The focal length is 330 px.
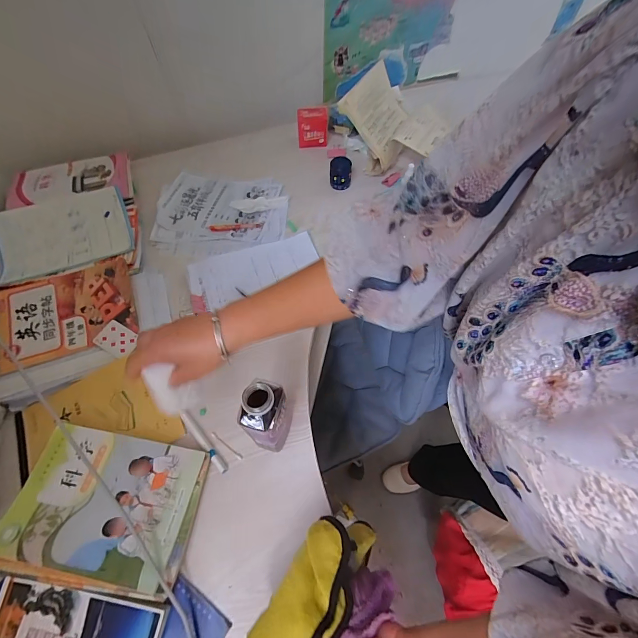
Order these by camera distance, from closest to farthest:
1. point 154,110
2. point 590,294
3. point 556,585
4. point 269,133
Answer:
point 590,294
point 556,585
point 269,133
point 154,110

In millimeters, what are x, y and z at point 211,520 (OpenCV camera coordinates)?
(-165, 310, 507)

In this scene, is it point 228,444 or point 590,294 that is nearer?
point 590,294

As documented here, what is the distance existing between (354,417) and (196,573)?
1.532 feet

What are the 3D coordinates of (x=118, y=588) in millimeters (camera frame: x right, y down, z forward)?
(-270, 362, 444)

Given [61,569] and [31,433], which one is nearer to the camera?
[61,569]

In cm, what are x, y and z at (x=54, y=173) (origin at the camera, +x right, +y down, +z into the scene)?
(-72.4, -39.8, 90.3)

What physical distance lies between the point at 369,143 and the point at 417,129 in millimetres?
124

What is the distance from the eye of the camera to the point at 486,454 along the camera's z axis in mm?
346

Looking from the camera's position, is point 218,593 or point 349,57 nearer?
point 218,593

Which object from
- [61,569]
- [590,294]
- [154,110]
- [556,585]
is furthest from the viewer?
[154,110]

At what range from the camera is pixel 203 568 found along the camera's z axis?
0.478 meters

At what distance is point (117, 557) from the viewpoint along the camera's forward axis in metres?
0.462

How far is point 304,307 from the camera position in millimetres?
372

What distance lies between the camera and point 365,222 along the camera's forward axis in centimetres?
39.2

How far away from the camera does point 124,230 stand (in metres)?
0.794

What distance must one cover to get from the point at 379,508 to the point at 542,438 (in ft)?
3.579

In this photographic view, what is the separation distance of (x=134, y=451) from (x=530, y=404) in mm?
567

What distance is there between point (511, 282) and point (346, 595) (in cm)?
38.8

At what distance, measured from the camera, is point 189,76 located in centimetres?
98.5

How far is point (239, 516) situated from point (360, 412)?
409mm

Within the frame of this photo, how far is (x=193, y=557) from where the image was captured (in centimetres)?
48.2

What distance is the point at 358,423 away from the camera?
0.835 meters
